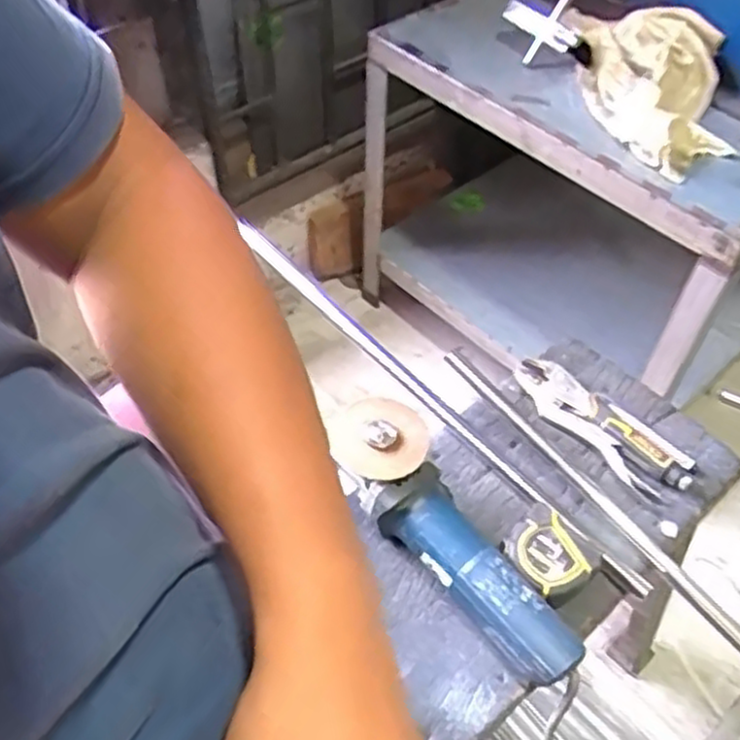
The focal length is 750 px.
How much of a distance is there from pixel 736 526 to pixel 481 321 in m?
0.511

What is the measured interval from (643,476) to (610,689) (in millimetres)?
417

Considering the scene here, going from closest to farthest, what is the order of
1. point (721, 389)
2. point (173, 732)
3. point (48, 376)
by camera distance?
point (173, 732), point (48, 376), point (721, 389)

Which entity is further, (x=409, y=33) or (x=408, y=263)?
(x=408, y=263)

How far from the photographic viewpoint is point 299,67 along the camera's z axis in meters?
1.371

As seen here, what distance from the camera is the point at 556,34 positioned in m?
0.959

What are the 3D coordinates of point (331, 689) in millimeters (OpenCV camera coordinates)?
(-14, 116, 274)

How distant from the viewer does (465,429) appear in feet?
2.643

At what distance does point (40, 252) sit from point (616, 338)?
0.949 meters

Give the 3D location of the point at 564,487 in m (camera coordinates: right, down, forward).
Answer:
(0.197, 0.118, 0.759)

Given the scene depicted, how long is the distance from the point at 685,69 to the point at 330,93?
63.2 cm

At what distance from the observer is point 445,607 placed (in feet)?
2.244

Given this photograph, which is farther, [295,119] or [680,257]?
[295,119]

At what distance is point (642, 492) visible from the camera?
759mm

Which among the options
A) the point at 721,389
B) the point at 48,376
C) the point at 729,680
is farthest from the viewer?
the point at 721,389

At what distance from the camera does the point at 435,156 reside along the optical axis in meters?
1.572

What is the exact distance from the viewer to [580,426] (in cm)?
80.3

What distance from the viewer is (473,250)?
140.9 centimetres

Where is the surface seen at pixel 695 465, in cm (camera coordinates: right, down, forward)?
(33.6, 9.9, 77.3)

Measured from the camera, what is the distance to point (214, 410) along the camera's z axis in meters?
0.328

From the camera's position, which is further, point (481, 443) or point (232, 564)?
point (481, 443)

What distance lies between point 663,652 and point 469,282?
66.8 cm

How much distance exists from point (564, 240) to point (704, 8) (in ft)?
1.583
